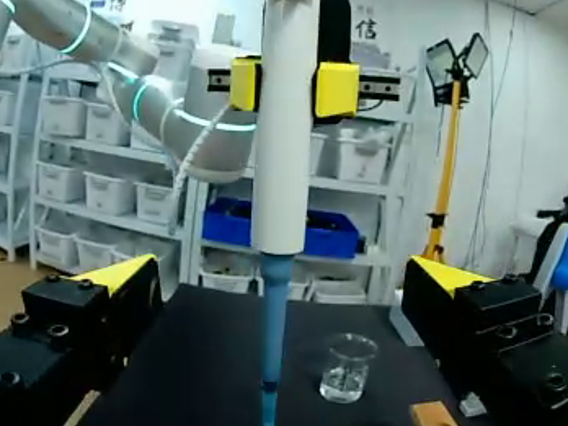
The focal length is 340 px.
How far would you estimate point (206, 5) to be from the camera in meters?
2.159

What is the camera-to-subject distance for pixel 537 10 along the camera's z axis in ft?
6.742

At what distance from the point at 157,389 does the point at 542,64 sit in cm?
341.1

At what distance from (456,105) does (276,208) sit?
1.855m

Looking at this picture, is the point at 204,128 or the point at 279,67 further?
the point at 204,128

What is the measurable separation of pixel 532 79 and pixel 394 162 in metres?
1.624

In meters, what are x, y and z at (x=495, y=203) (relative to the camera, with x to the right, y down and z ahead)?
(1.692, 0.001, 2.412)

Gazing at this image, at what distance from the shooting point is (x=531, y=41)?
7.192 ft

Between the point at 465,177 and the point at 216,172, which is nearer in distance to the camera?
the point at 216,172

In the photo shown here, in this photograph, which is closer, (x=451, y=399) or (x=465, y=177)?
(x=451, y=399)

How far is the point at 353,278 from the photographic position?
233.3 cm

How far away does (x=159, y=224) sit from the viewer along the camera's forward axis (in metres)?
1.986

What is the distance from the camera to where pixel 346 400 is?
1.348 ft

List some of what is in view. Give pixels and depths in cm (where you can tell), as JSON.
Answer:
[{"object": "beaker", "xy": [351, 368]}, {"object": "pipette", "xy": [281, 134], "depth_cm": 13.5}]

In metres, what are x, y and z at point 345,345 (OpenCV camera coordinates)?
(0.080, 0.181, 0.438)

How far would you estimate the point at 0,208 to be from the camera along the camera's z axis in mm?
2187

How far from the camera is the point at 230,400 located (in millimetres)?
395

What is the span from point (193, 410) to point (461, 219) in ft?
8.306
